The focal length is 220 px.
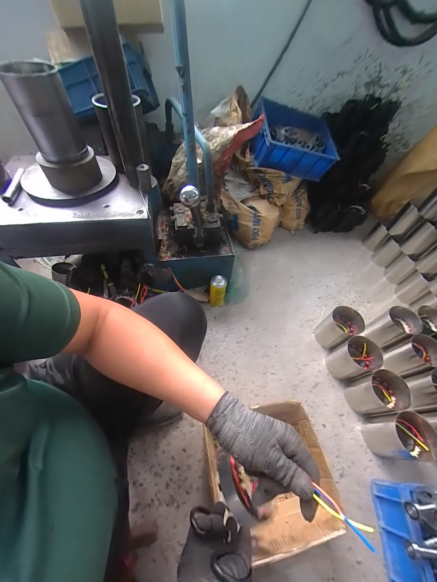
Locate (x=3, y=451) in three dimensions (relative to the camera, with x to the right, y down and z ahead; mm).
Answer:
(-184, 137, 186)

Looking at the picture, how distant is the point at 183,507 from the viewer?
614 mm

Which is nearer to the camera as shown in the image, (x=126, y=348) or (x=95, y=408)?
(x=126, y=348)

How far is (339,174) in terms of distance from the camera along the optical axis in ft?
4.091

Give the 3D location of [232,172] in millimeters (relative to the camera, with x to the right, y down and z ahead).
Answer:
(69, -574, 1052)

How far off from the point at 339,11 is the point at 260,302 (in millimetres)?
1149

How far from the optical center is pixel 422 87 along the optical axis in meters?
1.121

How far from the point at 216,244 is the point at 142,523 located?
86.9 cm

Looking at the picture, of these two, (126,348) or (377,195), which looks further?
(377,195)

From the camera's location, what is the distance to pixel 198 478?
2.140ft

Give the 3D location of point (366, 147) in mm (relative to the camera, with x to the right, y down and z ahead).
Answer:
(737, -717, 1089)

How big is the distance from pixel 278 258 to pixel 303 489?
3.305ft

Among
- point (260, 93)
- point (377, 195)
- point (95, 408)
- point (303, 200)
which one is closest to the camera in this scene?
point (95, 408)

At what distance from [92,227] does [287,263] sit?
0.896 metres

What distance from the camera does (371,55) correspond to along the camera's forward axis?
97.9 cm

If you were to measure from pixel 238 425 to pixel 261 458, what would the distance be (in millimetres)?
43

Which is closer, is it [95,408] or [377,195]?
[95,408]

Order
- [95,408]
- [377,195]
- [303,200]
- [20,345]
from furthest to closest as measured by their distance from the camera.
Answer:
[377,195] > [303,200] > [95,408] > [20,345]

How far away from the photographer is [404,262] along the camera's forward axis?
3.481 feet

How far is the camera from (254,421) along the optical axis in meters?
0.292

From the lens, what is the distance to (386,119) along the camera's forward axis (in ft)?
3.249

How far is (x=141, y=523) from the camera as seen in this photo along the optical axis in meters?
0.586

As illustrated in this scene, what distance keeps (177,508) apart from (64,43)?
1373 mm
